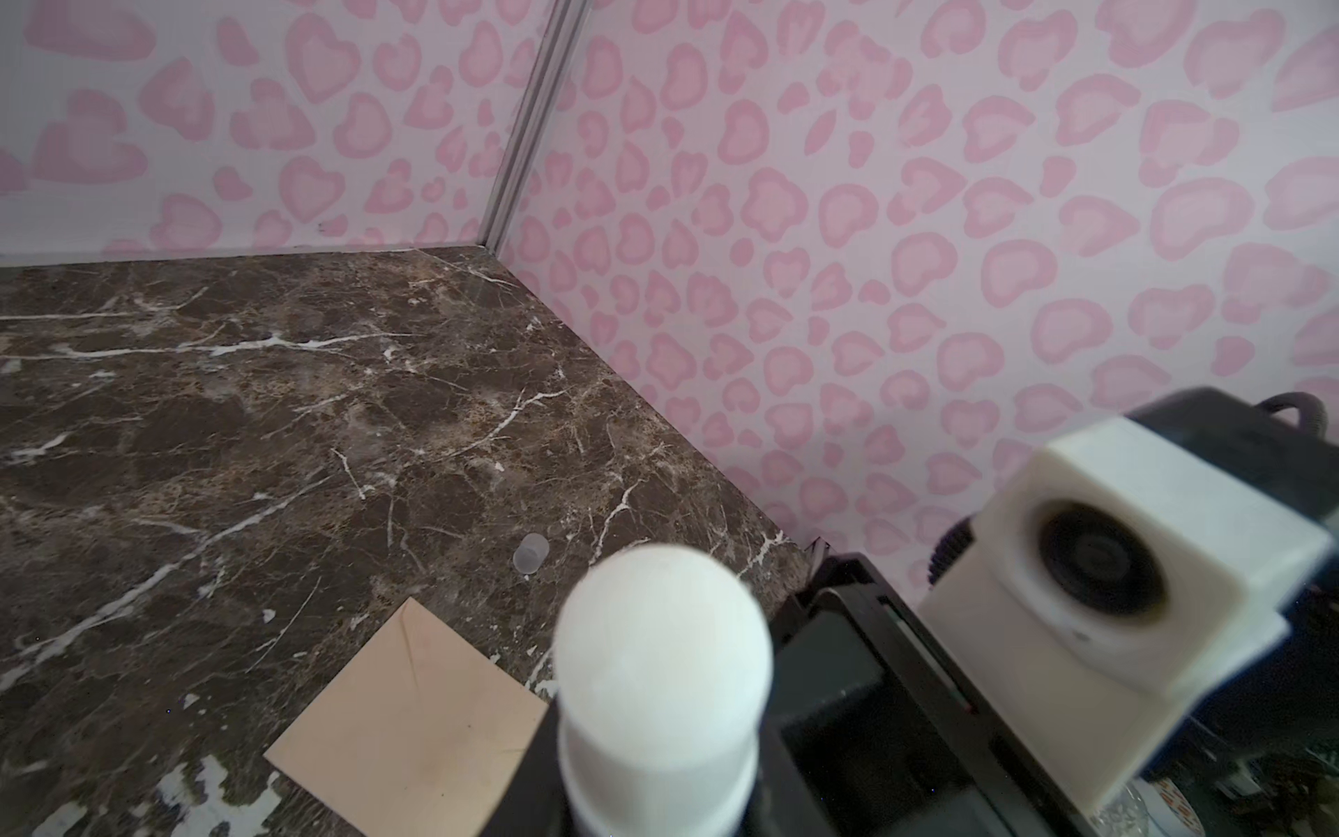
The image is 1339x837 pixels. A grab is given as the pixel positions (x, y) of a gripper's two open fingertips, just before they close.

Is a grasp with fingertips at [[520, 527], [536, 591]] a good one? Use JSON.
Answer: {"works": true}

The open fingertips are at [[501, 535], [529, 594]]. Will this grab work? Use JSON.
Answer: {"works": false, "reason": "slips"}

